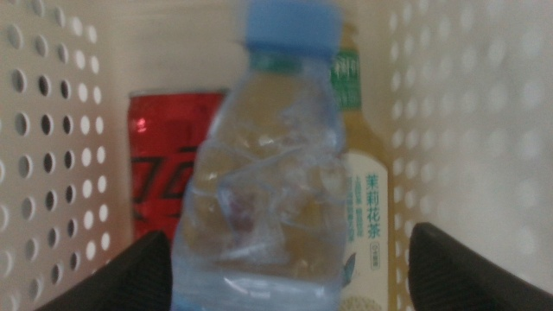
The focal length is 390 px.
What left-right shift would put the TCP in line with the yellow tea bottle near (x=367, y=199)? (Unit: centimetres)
right 4.6 cm
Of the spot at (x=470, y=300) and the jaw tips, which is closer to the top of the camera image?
the jaw tips
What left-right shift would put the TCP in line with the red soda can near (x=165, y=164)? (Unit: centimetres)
left 6.0 cm
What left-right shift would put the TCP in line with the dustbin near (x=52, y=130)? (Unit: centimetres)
left 10.6 cm
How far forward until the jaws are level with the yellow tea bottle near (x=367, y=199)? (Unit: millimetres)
91 mm
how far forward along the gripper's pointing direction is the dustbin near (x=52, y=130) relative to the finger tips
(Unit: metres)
0.072 m
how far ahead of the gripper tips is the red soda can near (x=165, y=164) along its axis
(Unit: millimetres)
82 mm
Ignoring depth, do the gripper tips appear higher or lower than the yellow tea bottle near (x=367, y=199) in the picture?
lower
